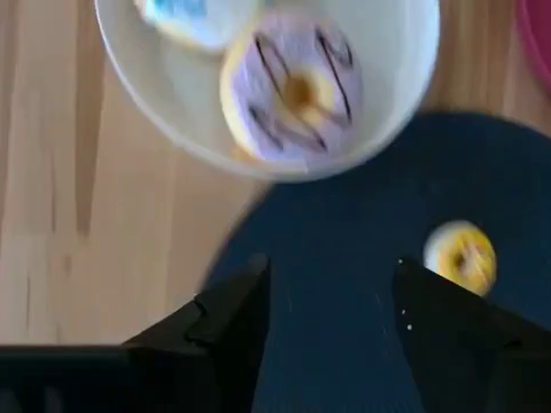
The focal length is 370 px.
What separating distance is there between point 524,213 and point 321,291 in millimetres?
165

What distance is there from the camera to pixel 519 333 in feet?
0.20

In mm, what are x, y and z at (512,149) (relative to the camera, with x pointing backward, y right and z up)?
(-259, 174, 42)

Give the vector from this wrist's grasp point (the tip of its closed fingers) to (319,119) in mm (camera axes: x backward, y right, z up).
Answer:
(-89, 5, 66)

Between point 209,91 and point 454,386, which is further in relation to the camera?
point 209,91

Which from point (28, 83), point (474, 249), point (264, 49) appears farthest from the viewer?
point (474, 249)

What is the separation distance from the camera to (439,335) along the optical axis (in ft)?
0.25

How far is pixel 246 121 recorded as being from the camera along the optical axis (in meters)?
0.19

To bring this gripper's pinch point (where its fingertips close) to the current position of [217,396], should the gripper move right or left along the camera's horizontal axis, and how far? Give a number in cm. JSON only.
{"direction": "left", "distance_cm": 2.8}

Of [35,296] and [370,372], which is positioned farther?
[370,372]

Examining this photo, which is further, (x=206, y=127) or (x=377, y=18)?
(x=377, y=18)

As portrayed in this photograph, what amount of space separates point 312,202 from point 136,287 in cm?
11.7

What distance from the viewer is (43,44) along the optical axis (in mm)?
212

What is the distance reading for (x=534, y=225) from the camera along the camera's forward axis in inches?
10.40

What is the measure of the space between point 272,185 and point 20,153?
13.9 centimetres

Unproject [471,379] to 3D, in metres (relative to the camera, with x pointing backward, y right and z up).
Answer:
(-0.064, 0.036, -0.032)

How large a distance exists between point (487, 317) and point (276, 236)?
171 mm

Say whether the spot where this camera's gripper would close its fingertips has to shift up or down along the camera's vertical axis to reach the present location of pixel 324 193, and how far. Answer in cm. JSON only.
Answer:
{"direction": "up", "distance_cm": 2.9}

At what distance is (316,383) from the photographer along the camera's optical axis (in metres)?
0.24

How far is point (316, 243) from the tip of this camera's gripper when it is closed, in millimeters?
129

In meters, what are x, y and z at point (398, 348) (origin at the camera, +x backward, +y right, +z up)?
(-0.249, 0.085, -0.098)

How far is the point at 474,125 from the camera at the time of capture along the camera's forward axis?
254 millimetres

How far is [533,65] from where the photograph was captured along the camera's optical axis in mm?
259

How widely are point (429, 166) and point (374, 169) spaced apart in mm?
41

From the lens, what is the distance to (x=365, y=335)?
0.801 feet

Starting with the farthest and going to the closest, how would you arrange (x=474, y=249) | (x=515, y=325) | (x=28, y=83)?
(x=474, y=249), (x=28, y=83), (x=515, y=325)

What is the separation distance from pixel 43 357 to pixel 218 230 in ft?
0.63
